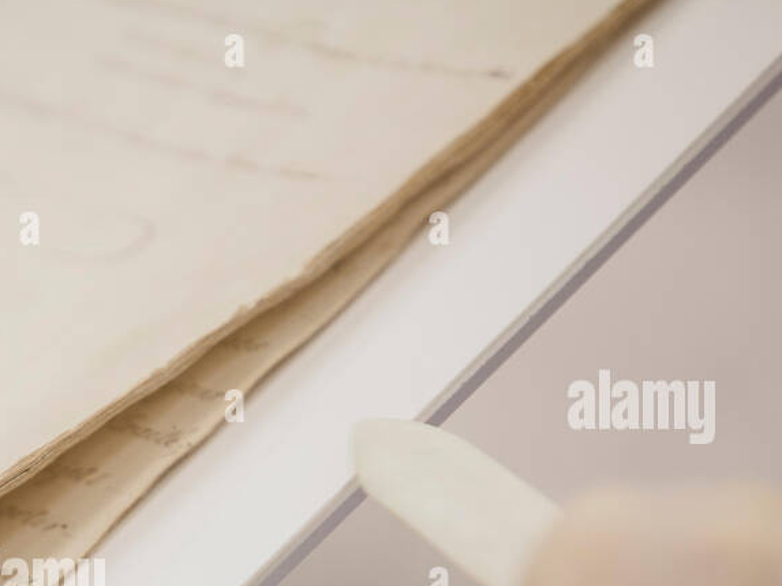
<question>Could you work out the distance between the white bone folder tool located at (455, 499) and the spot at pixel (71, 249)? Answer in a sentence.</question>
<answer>Going straight from the white bone folder tool located at (455, 499) to the spot at pixel (71, 249) covers 16.8 centimetres.</answer>
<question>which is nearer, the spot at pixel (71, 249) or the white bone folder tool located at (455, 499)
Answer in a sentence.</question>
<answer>In this photo, of the spot at pixel (71, 249) and the white bone folder tool located at (455, 499), the one closer to the camera is the white bone folder tool located at (455, 499).</answer>
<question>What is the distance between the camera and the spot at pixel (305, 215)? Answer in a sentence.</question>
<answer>The picture puts the spot at pixel (305, 215) at a depth of 59.7 centimetres.</answer>
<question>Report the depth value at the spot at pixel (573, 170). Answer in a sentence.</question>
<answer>The spot at pixel (573, 170) sits 60.1 centimetres from the camera.</answer>
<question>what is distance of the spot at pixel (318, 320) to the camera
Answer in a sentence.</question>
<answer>In camera coordinates, the spot at pixel (318, 320) has a depth of 58.6 centimetres.</answer>
